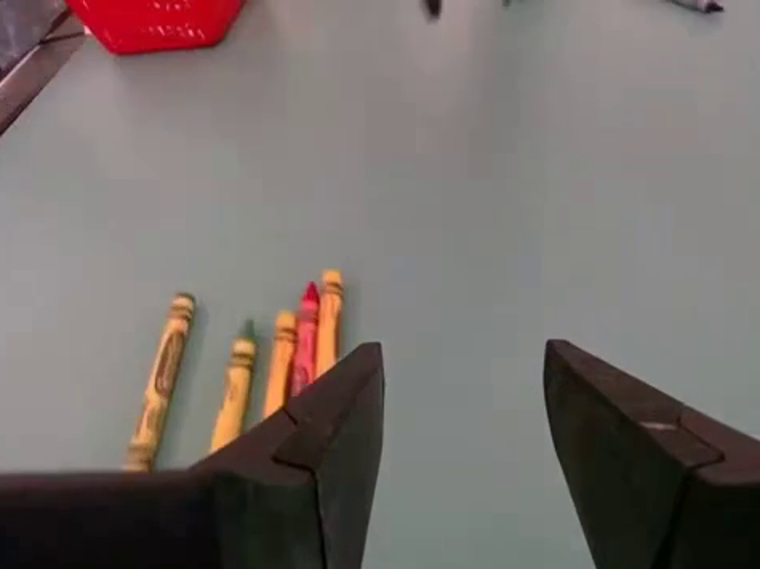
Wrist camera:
Please report the distance between the fingertips and the yellow crayon seen at <162, 382>.
=> About 5.4 inches
With respect to the gripper, is the red crayon seen at <304, 362> located on the left or on the right?
=> Left
left or right to line up w/ the red bin seen at <133, 24>?
=> Left
How far forward is the red crayon seen at <304, 362>, measured from the fingertips along where the gripper points?
=> About 2.9 inches
Please check if the fingers are aligned to the yellow-orange crayon seen at <244, 349> within 1 inch. Return a boolean.
=> False
